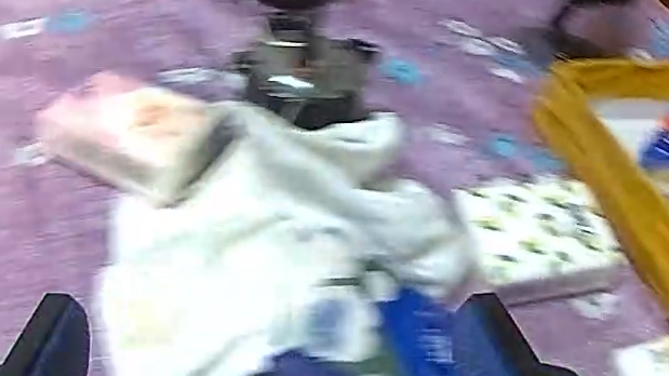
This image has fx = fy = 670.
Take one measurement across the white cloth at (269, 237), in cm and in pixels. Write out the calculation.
Actual size ≈ 14.1 cm
Edge pixels: (101, 277), (438, 197)
Size in the image = √((438 - 101)² + (277 - 197)²) = 346 px
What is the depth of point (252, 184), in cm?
27.1
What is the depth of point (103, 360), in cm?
22.7
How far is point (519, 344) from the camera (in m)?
0.10
